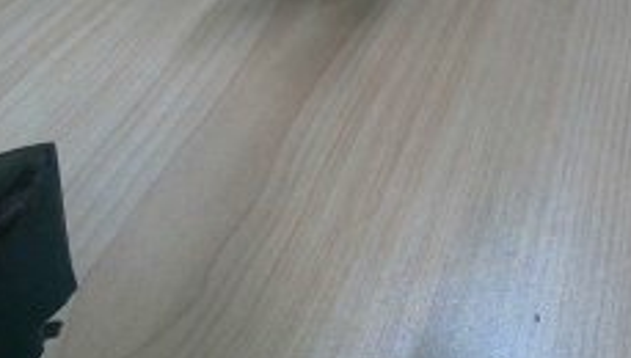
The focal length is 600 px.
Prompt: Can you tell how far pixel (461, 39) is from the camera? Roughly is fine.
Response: 182 mm, roughly.

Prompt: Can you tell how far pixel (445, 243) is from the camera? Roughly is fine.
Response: 142 mm, roughly.

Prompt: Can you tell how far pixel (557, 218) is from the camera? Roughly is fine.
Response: 151 mm, roughly.

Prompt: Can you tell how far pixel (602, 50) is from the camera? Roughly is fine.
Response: 190 mm, roughly.

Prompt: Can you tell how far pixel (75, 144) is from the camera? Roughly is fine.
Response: 141 mm, roughly.

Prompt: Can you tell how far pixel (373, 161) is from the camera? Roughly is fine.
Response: 152 mm, roughly.

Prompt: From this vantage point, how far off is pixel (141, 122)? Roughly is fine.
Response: Its depth is about 147 mm.

